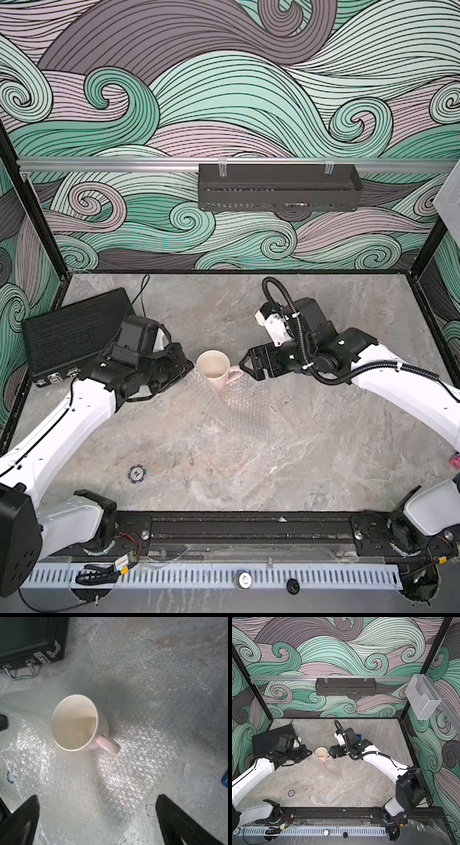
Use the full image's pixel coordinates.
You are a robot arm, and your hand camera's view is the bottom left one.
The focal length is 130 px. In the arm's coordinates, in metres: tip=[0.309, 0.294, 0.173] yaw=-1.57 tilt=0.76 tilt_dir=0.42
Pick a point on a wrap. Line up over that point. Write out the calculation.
Wrap: at (137, 715)
Spot straight below the gripper: (127, 777)
Gap right in the image: about 0.025 m
Gap up in the image: about 0.112 m
Image right, in the arm's axes = (cos(yaw), sin(yaw)) = (cos(-1.57), sin(-1.57)) = (0.001, -1.000)
Image up, in the arm's axes = (-sin(yaw), cos(yaw)) = (1.000, 0.001)
Move = gap right * image right + gap up * image up = 0.025 * (0.001, -1.000) + 0.112 * (1.000, 0.001) = (0.112, -0.025) m
Target = tip + move = (0.309, 0.294) + (0.112, -0.025) = (0.421, 0.269) m
Length of the move = sqrt(0.112^2 + (-0.025)^2) = 0.115 m
Already lined up (within 0.02 m)? 0.115 >= 0.02, so no
